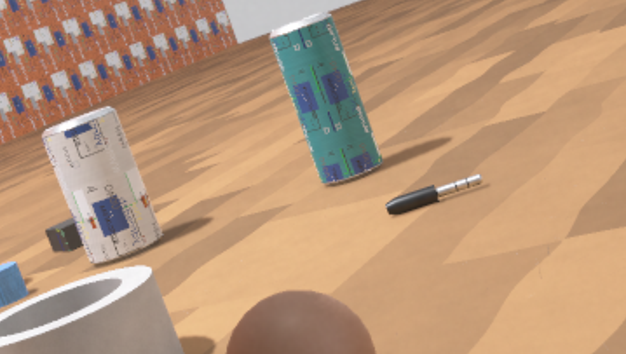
Operator: Estimate how far from the lens the cap near x=0, y=285 is. Report lengths in cm. Leave out the unit.
Robot: 98
Operator: What's the distance from my viewpoint to the can near x=102, y=187, in cm? Leave out the unit.
Robot: 98
Operator: Depth order question: does the spot at pixel x=110, y=180 come after the spot at pixel x=578, y=177 going away from the camera? Yes or no?
Robot: Yes
Operator: What's the depth of the spot at pixel x=591, y=35 in this frame, in cm? Leave out the unit.
Robot: 135
